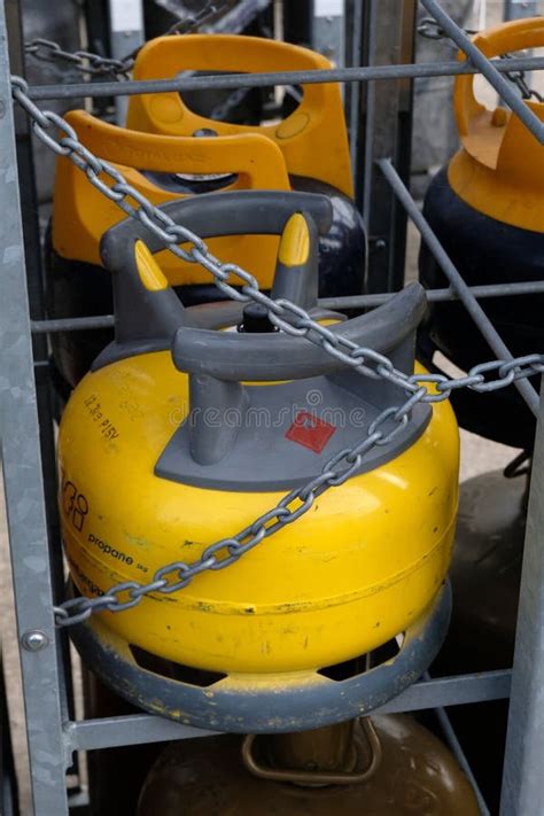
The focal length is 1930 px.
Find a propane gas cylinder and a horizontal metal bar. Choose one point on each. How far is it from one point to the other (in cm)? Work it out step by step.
Propane gas cylinder: at (233, 467), depth ≈ 142.0 cm
Horizontal metal bar: at (171, 729), depth ≈ 151.5 cm
Offset in the image plane ≈ 21.5 cm
Depth offset = 151.5 - 142.0 = 9.5 cm
Straight-line distance = sqrt(offset in the image plane^2 + depth offset^2) = sqrt(21.5^2 + 9.5^2) = 23.5 cm
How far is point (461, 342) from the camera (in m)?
1.82
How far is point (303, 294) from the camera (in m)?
1.51
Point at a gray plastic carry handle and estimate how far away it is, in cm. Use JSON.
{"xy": [294, 350], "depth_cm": 138.2}
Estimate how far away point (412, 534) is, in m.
1.45
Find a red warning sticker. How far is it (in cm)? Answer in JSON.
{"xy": [310, 432], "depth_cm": 144.8}
